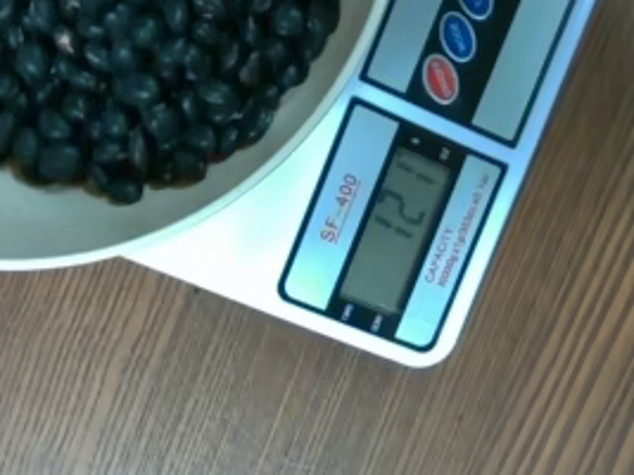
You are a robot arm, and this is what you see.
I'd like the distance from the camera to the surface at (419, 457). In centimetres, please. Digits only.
27.0

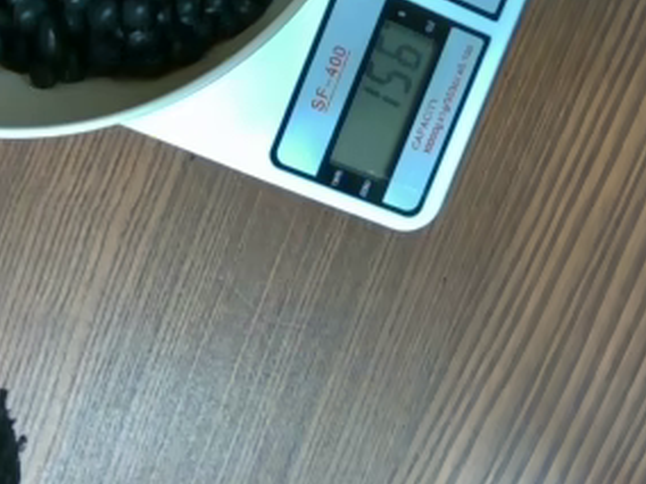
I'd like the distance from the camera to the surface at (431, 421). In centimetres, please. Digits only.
28.8

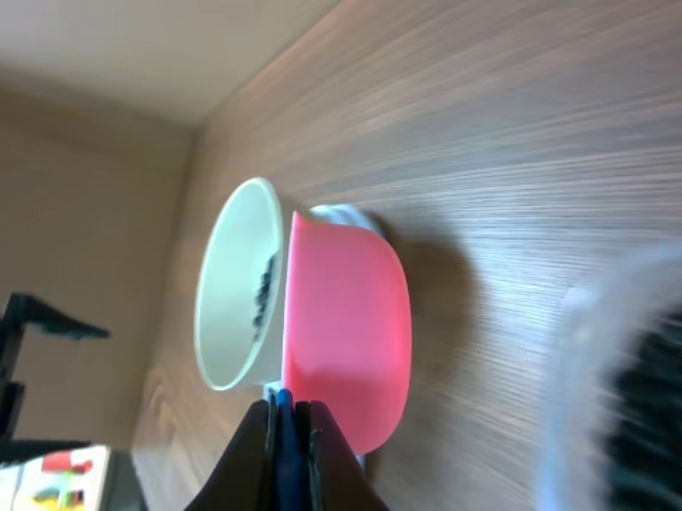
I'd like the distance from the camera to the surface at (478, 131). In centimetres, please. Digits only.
31.5

